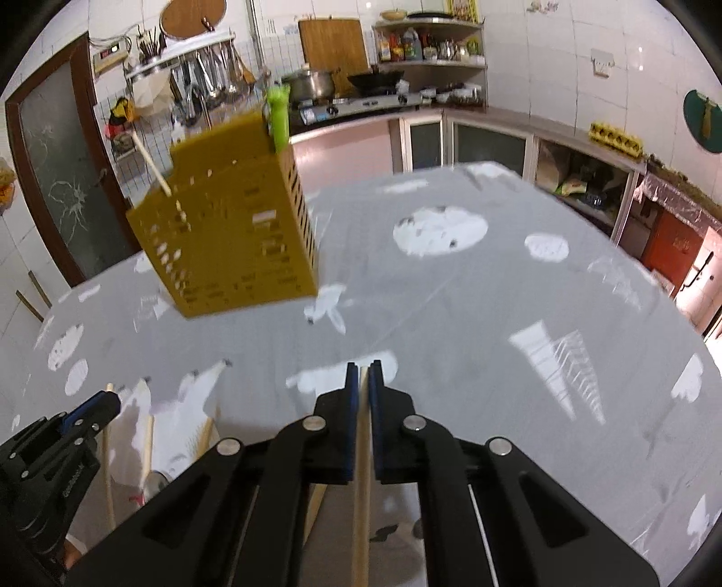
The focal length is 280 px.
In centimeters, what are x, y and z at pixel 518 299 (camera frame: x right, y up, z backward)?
(13.5, -0.2, -21.4)

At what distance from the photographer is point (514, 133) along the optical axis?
994mm

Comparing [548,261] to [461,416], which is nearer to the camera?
[461,416]

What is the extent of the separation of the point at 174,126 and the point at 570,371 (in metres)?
1.650

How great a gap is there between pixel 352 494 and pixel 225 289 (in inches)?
7.92

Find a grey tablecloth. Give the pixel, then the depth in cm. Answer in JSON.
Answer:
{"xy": [496, 316], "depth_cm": 20.5}

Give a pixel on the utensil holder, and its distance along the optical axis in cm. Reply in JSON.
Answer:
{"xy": [230, 239], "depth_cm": 20.5}

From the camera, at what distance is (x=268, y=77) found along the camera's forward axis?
42.98 inches

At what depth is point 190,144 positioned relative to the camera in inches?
8.11

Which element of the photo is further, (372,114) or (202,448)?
(372,114)

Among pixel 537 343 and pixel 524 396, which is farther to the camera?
pixel 537 343

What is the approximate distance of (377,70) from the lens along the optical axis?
3.954 ft

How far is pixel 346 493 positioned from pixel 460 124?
5.267ft

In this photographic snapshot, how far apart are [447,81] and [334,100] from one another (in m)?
1.095

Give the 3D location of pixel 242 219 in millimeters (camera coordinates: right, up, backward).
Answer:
(-92, 60, -196)

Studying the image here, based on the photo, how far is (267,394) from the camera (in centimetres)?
18.3

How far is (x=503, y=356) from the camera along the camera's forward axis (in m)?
0.178

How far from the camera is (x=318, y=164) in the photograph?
111.6 centimetres

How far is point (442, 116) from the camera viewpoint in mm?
1270
